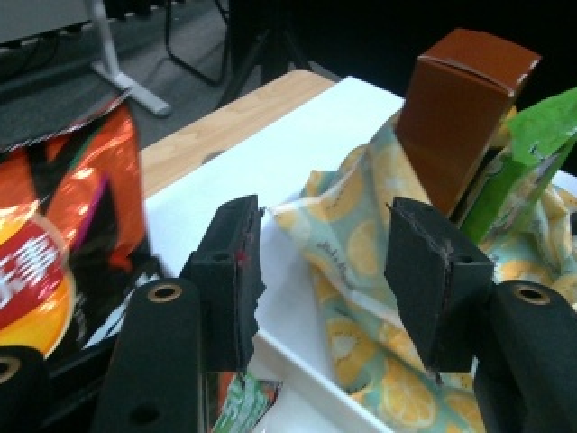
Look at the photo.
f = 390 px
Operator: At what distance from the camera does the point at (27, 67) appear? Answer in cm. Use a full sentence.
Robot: The z-distance from the camera to the point at (27, 67) is 167.9 cm.
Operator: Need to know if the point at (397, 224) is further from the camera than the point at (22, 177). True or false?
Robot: false
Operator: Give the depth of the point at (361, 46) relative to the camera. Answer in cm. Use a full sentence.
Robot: From where the picture was taken, the point at (361, 46) is about 146.6 cm away.
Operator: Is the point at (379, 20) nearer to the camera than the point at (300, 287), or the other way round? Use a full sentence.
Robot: In this photo, of the point at (300, 287) and the point at (379, 20), the one closer to the camera is the point at (300, 287).
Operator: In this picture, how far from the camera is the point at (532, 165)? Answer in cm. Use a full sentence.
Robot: From where the picture was taken, the point at (532, 165) is about 23.1 cm away.
